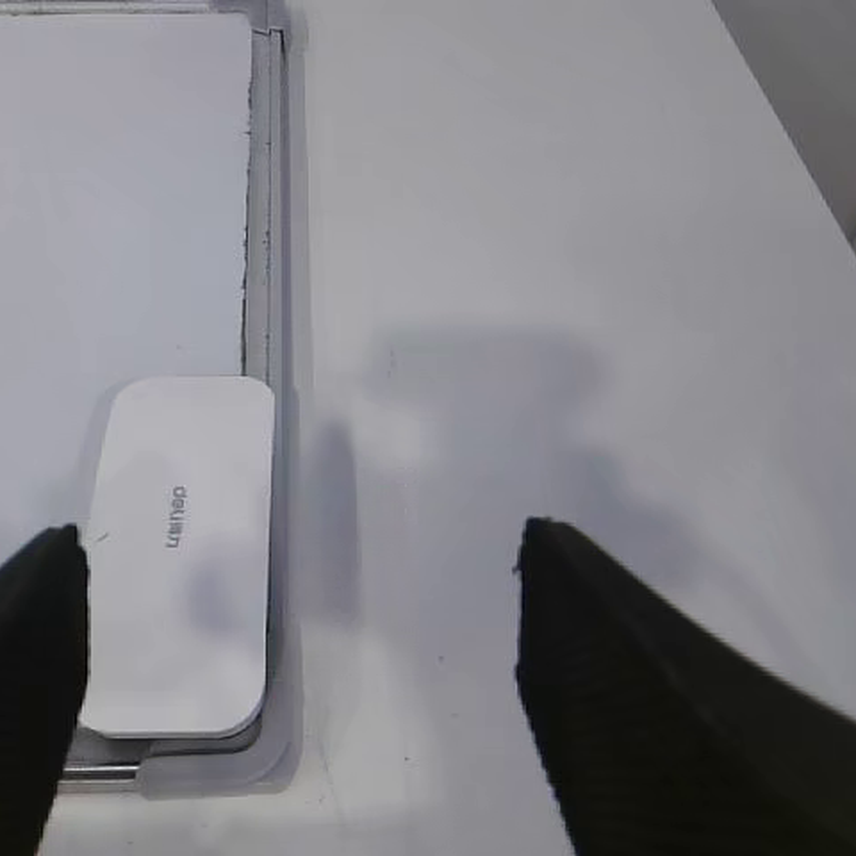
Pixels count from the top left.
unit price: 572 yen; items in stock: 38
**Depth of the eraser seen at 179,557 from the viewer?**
Estimated at 28.2 centimetres.

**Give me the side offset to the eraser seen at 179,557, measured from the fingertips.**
It's 3.7 centimetres to the left.

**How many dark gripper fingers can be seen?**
Two dark gripper fingers can be seen.

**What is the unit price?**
The unit price is 572 yen.

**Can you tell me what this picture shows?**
Two dark gripper fingers reach over a pale tabletop, with a white, rounded rectangular object resting on the corner of a white board with a grey frame.

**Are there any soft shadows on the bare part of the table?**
Yes, soft greyish shadows fall across the pale tabletop.

